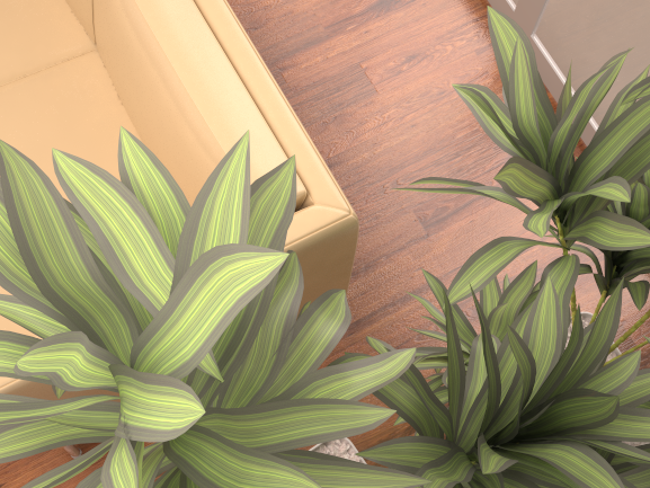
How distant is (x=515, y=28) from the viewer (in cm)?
164

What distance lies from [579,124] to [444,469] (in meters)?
0.62

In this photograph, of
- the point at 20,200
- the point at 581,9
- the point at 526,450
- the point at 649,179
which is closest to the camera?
the point at 20,200

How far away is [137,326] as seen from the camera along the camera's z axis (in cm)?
113

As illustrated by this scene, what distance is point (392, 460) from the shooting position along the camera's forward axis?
1.59 metres

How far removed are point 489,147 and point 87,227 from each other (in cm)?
222

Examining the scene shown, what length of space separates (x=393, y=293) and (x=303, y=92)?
0.72 meters

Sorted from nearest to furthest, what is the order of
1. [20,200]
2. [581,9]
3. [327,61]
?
[20,200]
[581,9]
[327,61]

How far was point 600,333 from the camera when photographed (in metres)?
1.41

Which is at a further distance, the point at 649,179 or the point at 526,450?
the point at 649,179

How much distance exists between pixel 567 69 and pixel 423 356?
4.33 ft

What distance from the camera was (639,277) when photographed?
120 inches

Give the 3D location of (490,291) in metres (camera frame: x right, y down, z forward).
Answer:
(0.39, 0.11, 2.32)

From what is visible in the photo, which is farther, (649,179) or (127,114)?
(127,114)

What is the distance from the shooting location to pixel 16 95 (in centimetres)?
270

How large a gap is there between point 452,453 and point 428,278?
70 cm

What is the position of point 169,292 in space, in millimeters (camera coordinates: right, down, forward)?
(-163, 52, 1068)

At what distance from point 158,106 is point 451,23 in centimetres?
133

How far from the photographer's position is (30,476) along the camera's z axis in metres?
2.74

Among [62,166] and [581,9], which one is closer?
[62,166]

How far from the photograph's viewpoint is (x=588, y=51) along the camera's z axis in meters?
2.93

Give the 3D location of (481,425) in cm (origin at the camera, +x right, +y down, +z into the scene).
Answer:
(26, 30, 164)

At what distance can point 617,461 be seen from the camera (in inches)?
86.7
